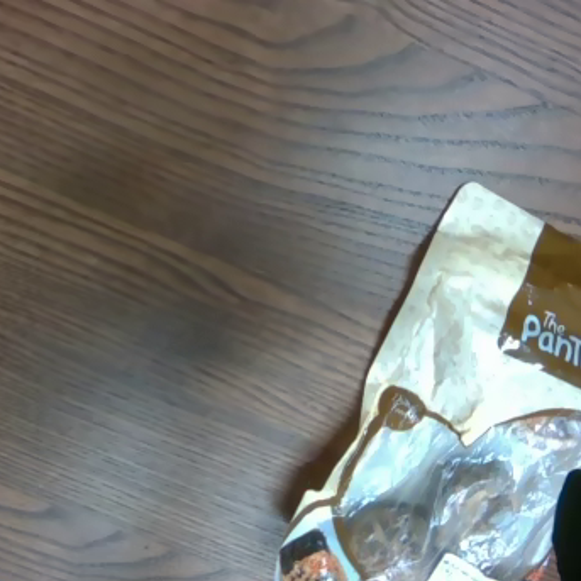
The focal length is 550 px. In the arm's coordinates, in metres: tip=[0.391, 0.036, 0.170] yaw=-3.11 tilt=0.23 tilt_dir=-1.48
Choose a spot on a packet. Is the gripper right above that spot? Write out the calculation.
Packet: pixel (551, 354)
Going straight down, the gripper lands at: (261, 295)
Gap right in the image ≈ 0.131 m
Gap up in the image ≈ -0.020 m
Image right, in the arm's axes = (cos(yaw), sin(yaw)) = (cos(-3.11), sin(-3.11)) = (-1.000, -0.032)
Image up, in the arm's axes = (-sin(yaw), cos(yaw)) = (0.032, -1.000)
Move = gap right × image right + gap up × image up = 0.131 × (-1.000, -0.032) + (-0.020) × (0.032, -1.000) = (-0.132, 0.016) m
New position = tip + move = (0.391, 0.036) + (-0.132, 0.016) = (0.259, 0.052) m
Length of the move = √((-0.132)² + 0.016²) = 0.133 m
Lined up (within 0.02 m)? 0.133 ≥ 0.02, so no
